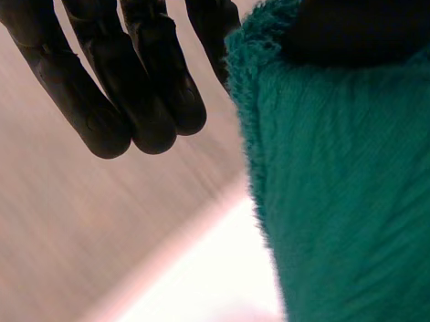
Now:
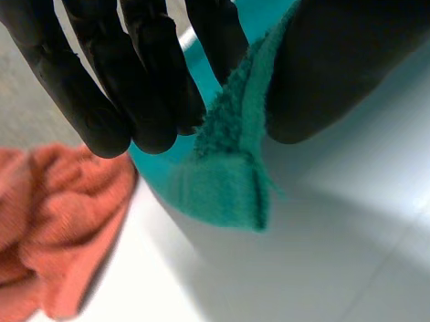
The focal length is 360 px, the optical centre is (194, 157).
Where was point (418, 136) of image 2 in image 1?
out of view
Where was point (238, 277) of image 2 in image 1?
out of view
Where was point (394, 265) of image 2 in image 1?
out of view
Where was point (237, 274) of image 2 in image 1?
out of view
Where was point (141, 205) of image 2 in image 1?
out of view
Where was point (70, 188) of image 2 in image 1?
out of view
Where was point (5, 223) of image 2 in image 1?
out of view
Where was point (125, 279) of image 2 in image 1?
out of view
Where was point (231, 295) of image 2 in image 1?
out of view
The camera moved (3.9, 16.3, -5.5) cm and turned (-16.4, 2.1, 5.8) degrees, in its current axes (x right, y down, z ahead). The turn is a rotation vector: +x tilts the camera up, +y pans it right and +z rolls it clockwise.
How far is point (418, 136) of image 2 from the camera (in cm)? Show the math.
Same point in image 1: out of view, so can't triangulate
Depth by eye ≈ 16.0 cm
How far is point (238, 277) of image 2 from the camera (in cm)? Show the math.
Same point in image 1: out of view, so can't triangulate
Depth by eye ≈ 17.8 cm
